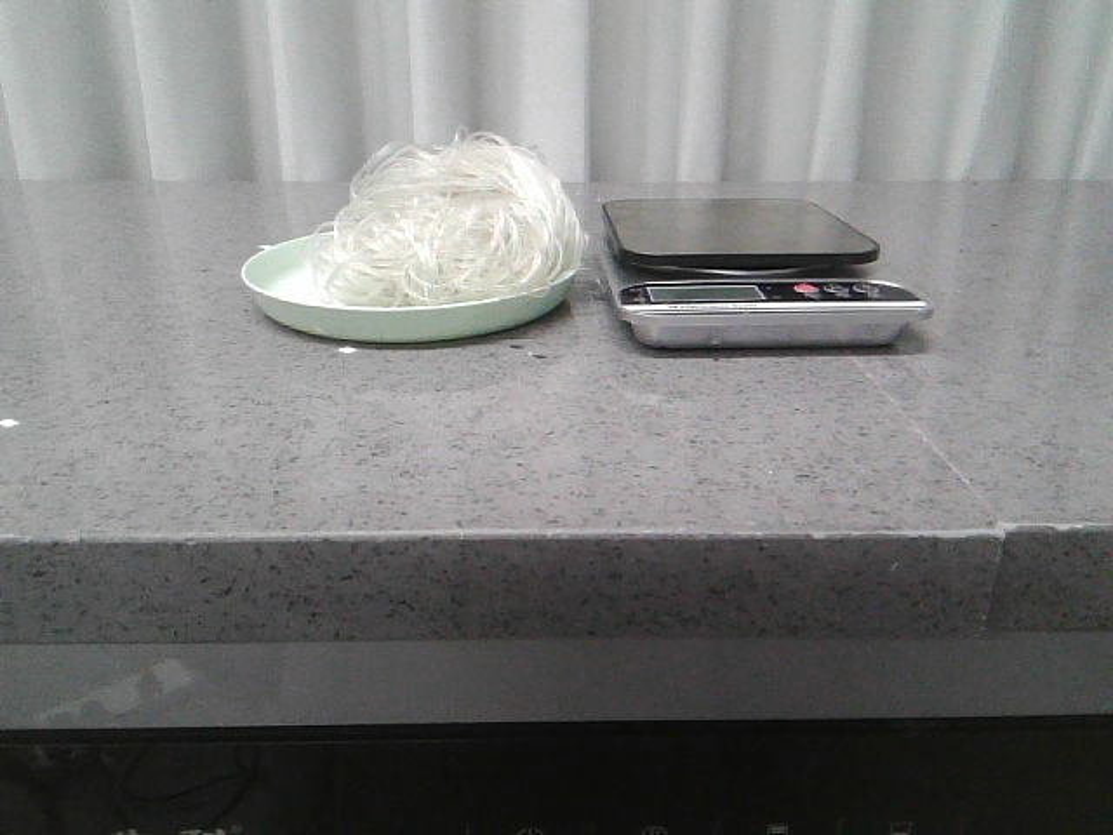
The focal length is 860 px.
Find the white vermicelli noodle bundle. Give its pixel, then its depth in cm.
(468, 216), 41.3 cm
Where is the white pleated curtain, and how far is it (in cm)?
(93, 91), 86.1 cm
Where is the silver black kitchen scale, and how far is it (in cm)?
(682, 273), 44.4 cm
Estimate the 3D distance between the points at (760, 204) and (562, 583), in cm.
75.1
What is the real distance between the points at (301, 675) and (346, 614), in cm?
4.8
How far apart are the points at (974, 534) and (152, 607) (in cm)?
25.5
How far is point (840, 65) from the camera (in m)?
0.806
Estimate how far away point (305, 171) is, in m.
0.845
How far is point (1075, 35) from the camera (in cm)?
85.3
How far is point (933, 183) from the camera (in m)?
0.873
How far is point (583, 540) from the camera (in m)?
0.261
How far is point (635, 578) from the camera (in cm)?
26.5
